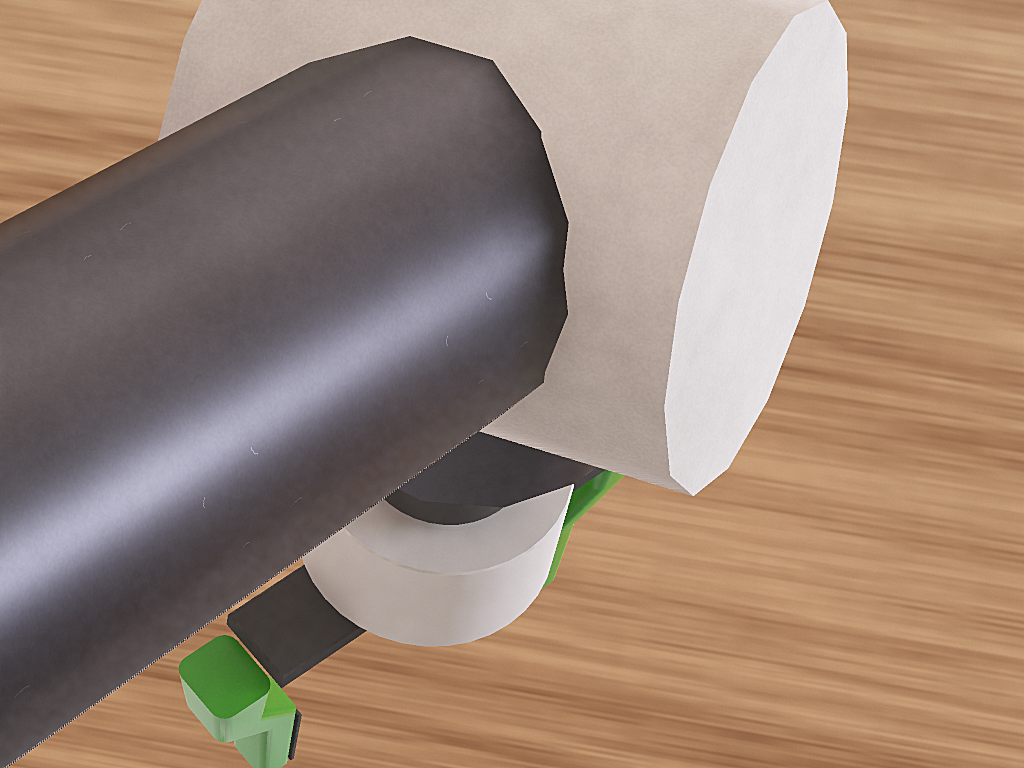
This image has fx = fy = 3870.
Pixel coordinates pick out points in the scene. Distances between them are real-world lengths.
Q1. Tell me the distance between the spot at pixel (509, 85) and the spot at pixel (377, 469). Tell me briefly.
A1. Somewhere around 96 millimetres.

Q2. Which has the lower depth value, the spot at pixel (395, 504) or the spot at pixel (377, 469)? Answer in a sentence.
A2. The spot at pixel (377, 469) sits closer.

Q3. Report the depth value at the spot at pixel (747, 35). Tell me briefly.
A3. Looks like 772 millimetres.

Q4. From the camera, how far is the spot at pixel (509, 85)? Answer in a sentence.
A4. The depth is 770 millimetres.

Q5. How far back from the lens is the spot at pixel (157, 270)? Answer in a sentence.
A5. I'd say 673 millimetres.

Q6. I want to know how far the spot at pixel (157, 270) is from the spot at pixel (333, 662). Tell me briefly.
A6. Somewhere around 933 millimetres.

